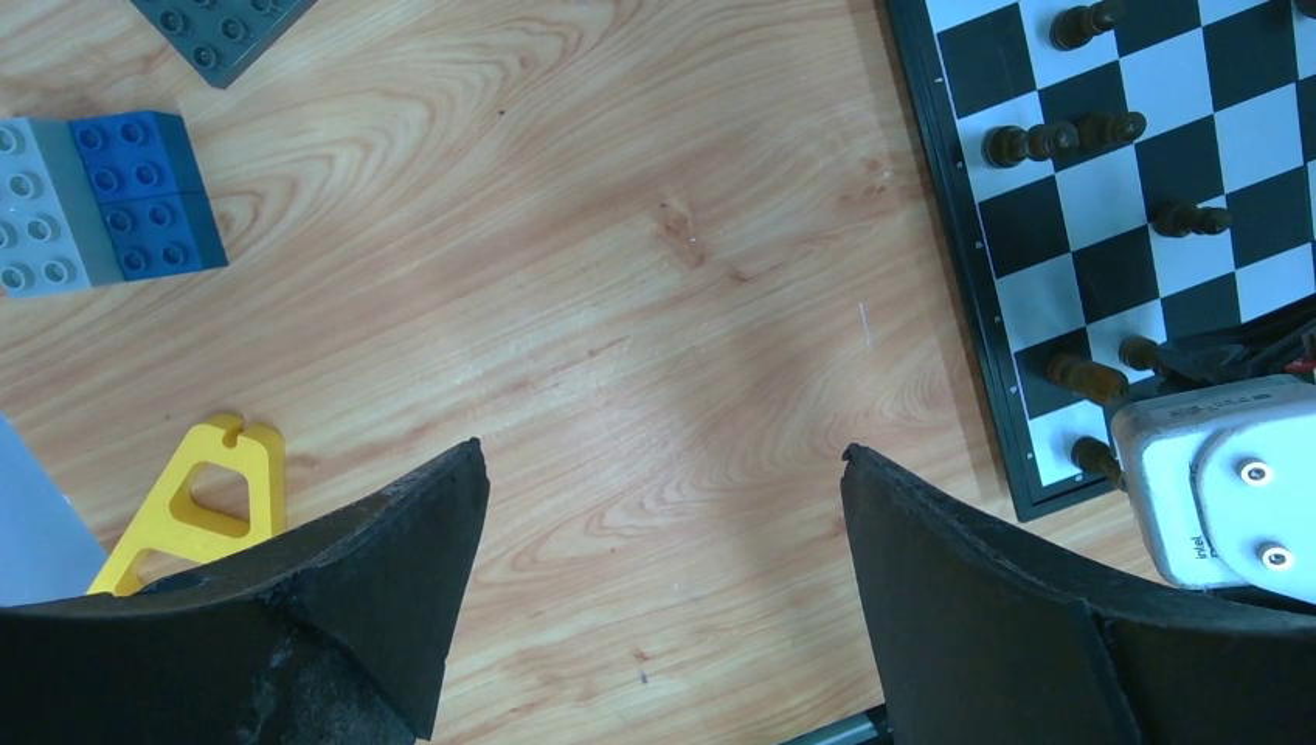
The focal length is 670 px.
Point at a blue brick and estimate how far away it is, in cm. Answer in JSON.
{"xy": [134, 146], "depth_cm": 26.3}
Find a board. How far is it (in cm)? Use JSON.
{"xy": [1071, 275], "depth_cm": 29.8}
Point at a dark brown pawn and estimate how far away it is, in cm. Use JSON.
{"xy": [1012, 146], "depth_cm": 27.2}
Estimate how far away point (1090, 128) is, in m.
0.27
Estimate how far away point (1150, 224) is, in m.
0.29
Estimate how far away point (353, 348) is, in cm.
31.0
